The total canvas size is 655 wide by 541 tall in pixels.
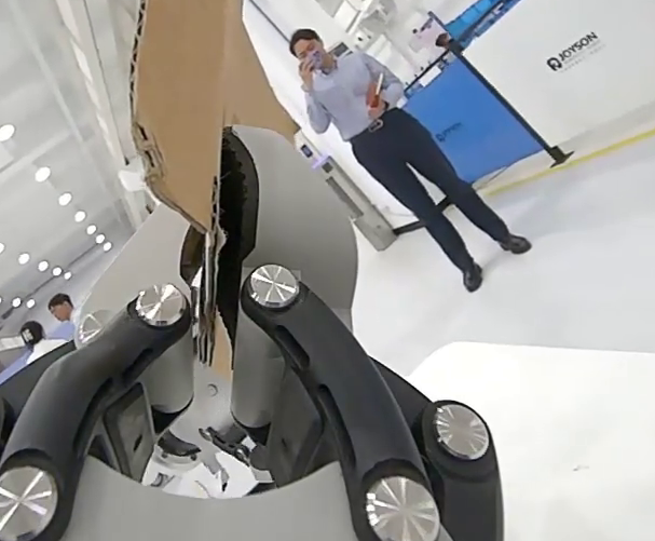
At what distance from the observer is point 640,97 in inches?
122.24

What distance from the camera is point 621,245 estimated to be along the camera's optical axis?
2.329m

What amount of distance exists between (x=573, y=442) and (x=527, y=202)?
3.323m

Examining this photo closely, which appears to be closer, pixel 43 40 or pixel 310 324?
pixel 310 324

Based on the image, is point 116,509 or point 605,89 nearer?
point 116,509

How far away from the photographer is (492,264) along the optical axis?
10.339 ft

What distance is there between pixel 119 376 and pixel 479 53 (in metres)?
3.947

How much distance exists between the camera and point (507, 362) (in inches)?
27.35

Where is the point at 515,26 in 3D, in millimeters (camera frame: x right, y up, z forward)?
(1187, 1513, 3270)

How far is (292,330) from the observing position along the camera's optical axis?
8.7cm

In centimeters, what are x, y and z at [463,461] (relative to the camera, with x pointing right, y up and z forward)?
(1.7, -2.6, 8.0)

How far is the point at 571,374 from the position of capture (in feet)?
1.928

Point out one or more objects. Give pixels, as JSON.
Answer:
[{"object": "carton", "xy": [189, 31]}]

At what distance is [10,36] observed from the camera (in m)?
3.430

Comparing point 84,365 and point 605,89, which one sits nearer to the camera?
point 84,365

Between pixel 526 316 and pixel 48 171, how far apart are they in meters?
5.000

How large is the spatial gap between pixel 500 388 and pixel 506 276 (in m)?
2.342

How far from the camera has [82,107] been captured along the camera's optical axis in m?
4.873
